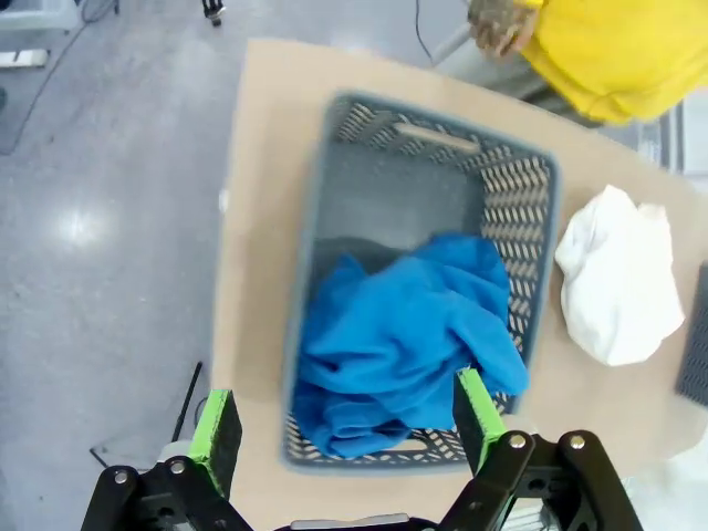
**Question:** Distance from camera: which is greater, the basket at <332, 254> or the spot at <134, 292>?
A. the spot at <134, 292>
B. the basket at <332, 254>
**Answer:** A

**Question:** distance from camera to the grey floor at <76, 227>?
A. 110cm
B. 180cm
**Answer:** A

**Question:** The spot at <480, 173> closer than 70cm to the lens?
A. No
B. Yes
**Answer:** B

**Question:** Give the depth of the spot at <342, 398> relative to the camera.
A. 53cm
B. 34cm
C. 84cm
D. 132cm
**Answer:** B

